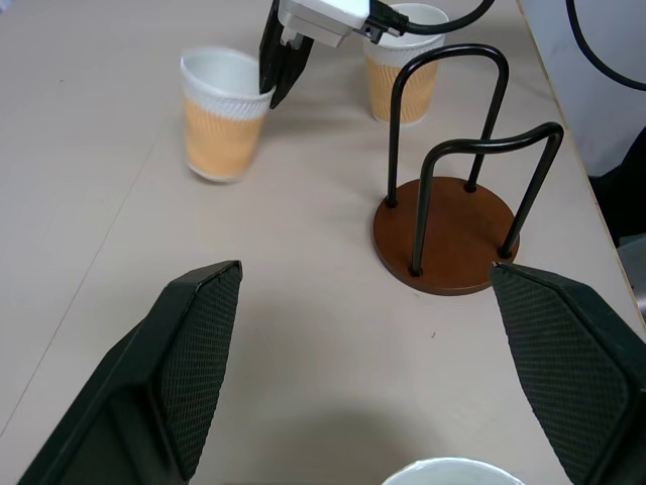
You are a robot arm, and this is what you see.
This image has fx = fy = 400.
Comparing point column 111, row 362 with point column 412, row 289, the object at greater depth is point column 412, row 289.
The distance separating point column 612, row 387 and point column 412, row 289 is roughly 220 mm.
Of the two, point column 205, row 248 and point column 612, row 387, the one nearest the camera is point column 612, row 387.
